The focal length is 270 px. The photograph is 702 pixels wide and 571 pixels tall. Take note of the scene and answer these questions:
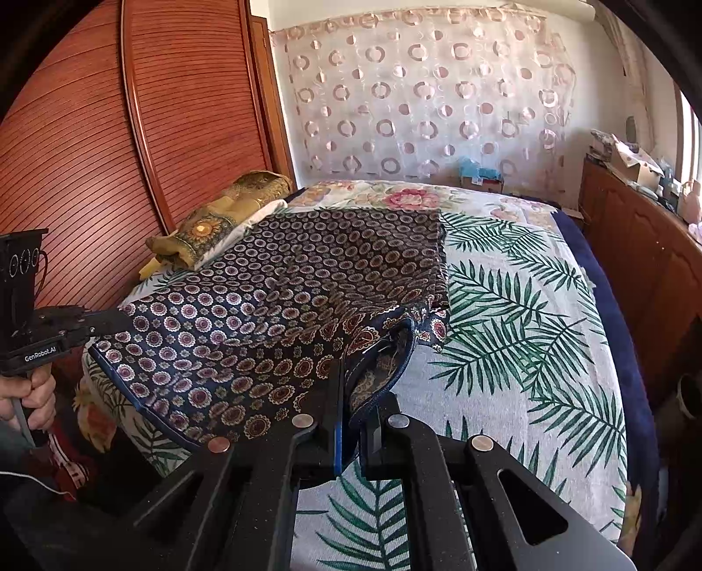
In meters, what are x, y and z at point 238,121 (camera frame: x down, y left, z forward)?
(-0.840, 0.521, 1.017)

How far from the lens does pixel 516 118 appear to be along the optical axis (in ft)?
4.286

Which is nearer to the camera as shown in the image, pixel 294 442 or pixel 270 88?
pixel 294 442

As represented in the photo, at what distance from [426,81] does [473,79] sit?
336 mm

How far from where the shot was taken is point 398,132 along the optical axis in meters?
1.749

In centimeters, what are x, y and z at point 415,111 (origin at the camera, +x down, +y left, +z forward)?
(-135.6, -48.0, 159.6)

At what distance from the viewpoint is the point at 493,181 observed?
1.511 metres

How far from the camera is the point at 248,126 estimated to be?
108.6 centimetres

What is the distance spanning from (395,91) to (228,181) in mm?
1385

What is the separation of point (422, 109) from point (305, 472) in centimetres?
212.9

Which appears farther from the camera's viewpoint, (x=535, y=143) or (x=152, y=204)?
(x=535, y=143)

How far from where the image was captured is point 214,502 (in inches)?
1.86

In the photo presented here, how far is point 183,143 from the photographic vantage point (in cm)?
79.9

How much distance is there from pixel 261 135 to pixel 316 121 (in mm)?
964

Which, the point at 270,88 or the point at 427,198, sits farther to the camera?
the point at 270,88

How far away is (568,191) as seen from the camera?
141.0cm

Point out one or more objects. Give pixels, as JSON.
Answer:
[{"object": "wooden sliding wardrobe", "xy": [88, 145]}, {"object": "cloth", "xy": [281, 307]}]

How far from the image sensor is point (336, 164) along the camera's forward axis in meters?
2.107
